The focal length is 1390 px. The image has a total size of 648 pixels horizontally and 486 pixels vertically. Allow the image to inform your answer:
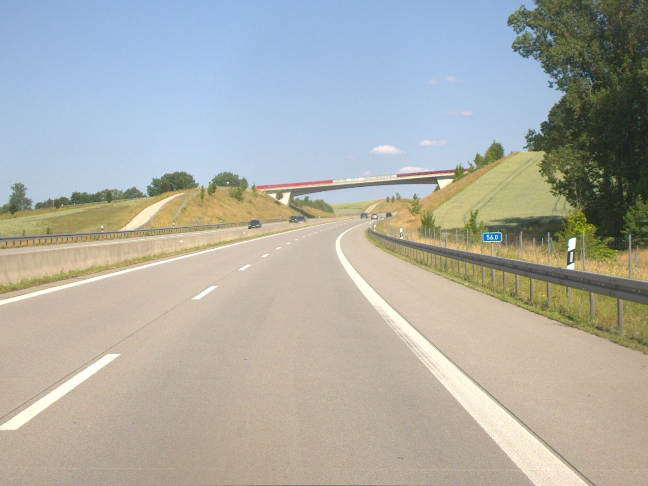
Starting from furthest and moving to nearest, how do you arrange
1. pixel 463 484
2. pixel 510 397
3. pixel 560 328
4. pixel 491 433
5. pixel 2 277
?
pixel 2 277 → pixel 560 328 → pixel 510 397 → pixel 491 433 → pixel 463 484

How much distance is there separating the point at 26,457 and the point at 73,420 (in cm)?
172

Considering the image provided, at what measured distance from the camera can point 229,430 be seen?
1033 cm

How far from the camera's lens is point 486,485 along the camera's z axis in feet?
26.9

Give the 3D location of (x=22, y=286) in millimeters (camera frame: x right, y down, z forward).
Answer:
(-6739, 969, 30979)

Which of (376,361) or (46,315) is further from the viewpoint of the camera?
(46,315)

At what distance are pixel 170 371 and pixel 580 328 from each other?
821 centimetres

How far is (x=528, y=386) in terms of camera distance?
13.2m

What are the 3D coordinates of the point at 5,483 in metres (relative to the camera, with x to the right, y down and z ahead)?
(-1.86, 1.40, 8.10)

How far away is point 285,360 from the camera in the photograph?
15511mm

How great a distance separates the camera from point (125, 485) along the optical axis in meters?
8.12

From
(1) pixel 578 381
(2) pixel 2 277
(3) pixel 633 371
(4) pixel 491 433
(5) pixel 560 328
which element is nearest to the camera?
(4) pixel 491 433

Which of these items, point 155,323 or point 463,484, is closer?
point 463,484

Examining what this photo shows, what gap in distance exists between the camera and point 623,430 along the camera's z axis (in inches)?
411

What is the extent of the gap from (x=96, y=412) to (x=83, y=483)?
3.03 metres

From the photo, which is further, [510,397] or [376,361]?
[376,361]

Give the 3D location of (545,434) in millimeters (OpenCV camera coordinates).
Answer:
(1634, 1400, 10243)

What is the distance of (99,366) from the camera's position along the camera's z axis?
14.8 m

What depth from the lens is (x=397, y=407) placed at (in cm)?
1169

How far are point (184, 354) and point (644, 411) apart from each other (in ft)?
20.8

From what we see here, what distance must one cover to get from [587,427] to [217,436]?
2.79m

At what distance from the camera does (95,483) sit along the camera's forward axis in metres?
8.23

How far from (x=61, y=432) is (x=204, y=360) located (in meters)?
5.48
